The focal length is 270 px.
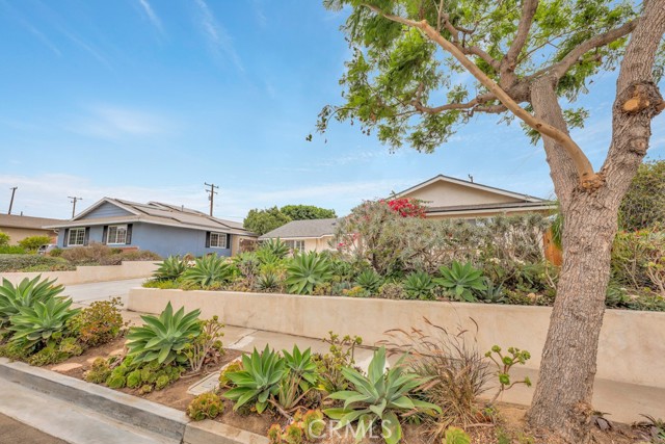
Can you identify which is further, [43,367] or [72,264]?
[72,264]

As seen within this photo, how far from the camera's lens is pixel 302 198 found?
29.8 meters

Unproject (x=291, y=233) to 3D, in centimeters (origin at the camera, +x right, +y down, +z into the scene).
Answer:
(-356, 99, 2341)

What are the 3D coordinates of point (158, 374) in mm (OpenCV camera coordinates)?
(-1973, 1731, 3057)

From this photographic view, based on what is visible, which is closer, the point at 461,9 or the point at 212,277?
the point at 461,9

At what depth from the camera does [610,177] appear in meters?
2.11

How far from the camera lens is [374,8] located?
3602 mm

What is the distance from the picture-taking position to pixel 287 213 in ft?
126

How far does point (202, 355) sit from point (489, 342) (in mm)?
3948

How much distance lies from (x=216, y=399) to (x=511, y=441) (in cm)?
239

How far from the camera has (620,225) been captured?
18.5ft

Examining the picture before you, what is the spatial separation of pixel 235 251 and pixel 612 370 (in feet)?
83.5

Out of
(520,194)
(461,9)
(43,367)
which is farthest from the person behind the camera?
(520,194)

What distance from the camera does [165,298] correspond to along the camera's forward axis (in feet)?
20.8

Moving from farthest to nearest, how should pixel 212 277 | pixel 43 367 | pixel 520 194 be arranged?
pixel 520 194 > pixel 212 277 > pixel 43 367

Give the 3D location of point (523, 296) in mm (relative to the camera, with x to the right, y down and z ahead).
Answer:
(2903, 1139, 4105)

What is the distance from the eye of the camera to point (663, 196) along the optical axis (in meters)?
5.48

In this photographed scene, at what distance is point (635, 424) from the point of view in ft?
7.34

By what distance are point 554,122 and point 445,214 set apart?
8.25m

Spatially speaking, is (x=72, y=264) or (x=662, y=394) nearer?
(x=662, y=394)

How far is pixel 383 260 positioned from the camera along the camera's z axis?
5719 millimetres

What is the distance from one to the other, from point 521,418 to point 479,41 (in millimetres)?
6553

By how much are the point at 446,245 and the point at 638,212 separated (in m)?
4.50
